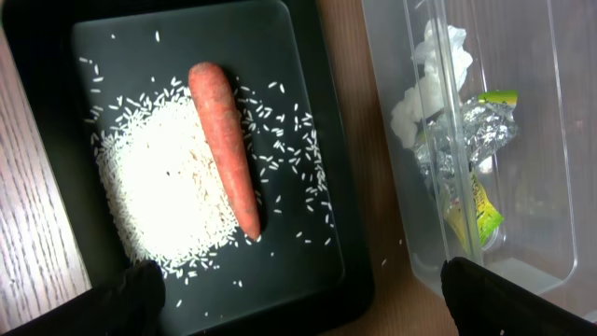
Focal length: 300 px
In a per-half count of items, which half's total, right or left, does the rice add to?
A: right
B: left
B
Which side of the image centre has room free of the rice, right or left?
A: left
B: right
B
